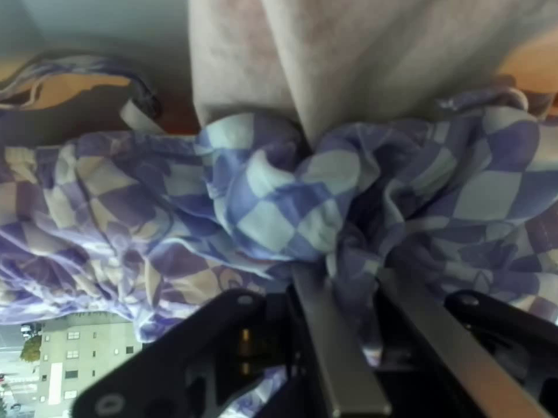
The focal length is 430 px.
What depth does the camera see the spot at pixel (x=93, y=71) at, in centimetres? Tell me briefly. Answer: Close to 13.7 cm.
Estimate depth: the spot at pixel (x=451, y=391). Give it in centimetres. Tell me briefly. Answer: Roughly 8.7 cm from the viewpoint.
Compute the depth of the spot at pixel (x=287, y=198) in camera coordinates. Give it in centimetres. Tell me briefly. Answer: Around 11.4 cm.
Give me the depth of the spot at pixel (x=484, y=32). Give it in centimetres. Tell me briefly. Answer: Maybe 10.7 cm.
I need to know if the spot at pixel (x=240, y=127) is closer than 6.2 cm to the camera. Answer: nope
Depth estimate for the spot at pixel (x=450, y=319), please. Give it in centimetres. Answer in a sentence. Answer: The depth is 10.7 cm.
